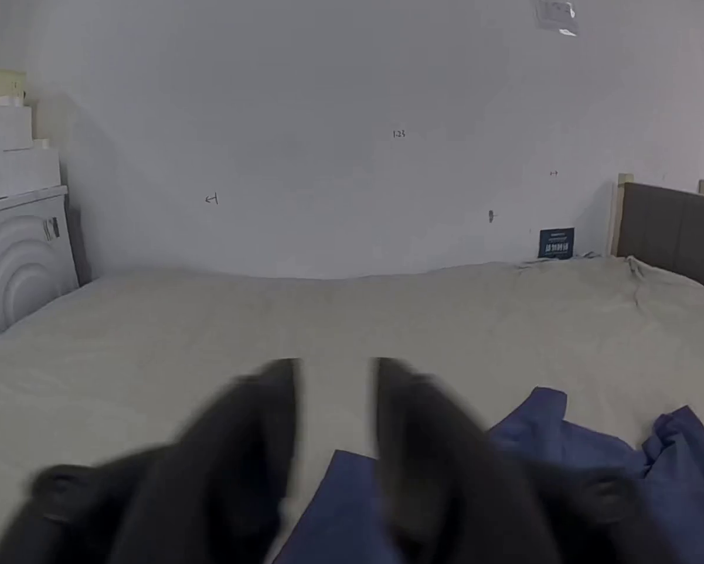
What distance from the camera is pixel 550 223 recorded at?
1.141 m

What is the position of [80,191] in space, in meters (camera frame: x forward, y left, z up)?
(1.021, 1.110, 0.317)

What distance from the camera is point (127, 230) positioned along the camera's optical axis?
1.088 metres

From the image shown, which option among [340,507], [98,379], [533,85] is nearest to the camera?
[340,507]

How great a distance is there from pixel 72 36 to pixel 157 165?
764 mm

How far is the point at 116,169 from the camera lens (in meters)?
1.001

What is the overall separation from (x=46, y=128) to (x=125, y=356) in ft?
3.889

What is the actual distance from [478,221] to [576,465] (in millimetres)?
914

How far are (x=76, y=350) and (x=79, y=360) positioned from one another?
42 millimetres

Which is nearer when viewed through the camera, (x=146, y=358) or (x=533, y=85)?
(x=146, y=358)

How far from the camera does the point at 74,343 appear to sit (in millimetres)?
586

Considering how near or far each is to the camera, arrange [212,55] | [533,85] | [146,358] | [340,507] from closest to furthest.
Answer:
1. [340,507]
2. [146,358]
3. [212,55]
4. [533,85]

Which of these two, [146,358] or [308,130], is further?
[308,130]

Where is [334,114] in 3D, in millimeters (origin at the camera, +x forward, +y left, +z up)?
(974, 54, 535)

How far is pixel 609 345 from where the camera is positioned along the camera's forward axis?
0.591m

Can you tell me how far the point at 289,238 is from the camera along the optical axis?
1.118m

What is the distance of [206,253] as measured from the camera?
1.129 metres

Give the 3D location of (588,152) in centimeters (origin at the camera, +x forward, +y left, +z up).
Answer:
(104.3, -95.7, 46.4)

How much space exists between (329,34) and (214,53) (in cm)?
40.1

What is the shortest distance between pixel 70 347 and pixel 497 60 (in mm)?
1524

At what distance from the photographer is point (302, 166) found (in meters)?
1.033

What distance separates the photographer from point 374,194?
1075 mm
